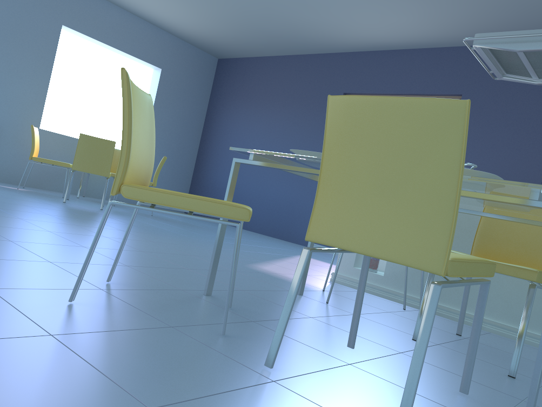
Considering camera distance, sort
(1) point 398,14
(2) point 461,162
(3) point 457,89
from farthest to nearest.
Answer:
(3) point 457,89
(1) point 398,14
(2) point 461,162

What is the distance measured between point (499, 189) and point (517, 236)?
0.89 m

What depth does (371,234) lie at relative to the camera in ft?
3.64

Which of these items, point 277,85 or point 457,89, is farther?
point 277,85

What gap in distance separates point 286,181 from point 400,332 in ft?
14.6

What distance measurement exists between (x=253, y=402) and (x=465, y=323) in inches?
77.5

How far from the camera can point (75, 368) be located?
37.4 inches

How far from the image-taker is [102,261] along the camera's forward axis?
2.11m

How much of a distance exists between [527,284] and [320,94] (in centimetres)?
423

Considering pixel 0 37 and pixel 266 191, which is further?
pixel 266 191

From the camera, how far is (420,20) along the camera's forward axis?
15.5ft

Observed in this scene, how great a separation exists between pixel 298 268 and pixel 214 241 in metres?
2.97

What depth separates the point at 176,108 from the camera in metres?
7.14

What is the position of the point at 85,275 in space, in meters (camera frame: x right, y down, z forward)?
(-0.69, 0.27, 1.77)

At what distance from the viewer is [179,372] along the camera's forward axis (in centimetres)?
105

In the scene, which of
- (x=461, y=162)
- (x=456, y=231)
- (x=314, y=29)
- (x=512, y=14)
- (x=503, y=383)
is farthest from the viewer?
(x=314, y=29)

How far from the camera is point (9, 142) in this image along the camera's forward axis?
549 cm

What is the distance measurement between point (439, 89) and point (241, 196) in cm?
300

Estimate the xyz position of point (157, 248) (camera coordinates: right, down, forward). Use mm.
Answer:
(-694, 273, 2928)

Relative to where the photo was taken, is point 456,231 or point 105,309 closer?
point 105,309

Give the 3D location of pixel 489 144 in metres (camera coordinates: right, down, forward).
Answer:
(2.18, -0.58, 4.79)

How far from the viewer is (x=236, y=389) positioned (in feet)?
3.36

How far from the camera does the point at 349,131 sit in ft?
3.77
